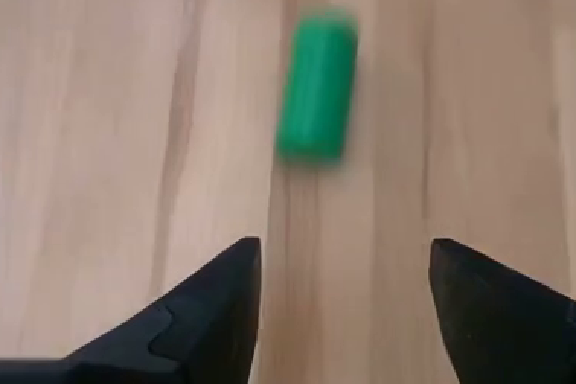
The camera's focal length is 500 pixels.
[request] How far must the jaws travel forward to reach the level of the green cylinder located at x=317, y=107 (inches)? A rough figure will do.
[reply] 4
